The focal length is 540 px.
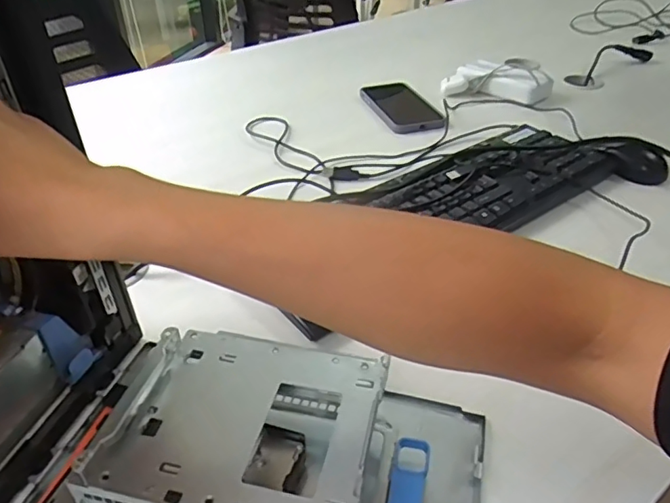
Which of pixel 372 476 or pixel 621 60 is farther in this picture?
pixel 621 60

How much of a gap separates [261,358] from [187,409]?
57mm

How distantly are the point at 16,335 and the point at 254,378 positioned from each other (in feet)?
0.517

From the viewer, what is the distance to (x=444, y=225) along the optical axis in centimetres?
25.8

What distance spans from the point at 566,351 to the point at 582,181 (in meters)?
0.423

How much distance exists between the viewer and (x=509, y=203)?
0.561 metres

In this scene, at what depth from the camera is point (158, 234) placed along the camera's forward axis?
0.788 ft

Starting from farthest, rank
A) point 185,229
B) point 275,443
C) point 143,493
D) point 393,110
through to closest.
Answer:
point 393,110, point 275,443, point 143,493, point 185,229

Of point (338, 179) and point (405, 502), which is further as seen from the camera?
point (338, 179)

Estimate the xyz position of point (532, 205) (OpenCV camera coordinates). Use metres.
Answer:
(0.211, -0.050, 0.575)

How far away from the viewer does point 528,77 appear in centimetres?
82.6

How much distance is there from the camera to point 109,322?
40.5 centimetres

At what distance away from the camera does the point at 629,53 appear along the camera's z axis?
100.2 centimetres

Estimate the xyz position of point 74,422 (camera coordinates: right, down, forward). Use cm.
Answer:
(-18.3, 12.0, 37.8)

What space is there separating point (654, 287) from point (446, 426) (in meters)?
0.178

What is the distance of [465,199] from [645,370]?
1.192 ft

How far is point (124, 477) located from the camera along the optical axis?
0.295 meters

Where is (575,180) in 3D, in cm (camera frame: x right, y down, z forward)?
(27.1, -8.0, 60.5)

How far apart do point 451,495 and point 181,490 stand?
16.0cm

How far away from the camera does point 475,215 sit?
54.0 centimetres

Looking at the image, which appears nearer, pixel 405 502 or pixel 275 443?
pixel 405 502

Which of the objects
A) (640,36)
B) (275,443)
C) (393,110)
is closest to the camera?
(275,443)

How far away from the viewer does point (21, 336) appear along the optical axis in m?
0.351
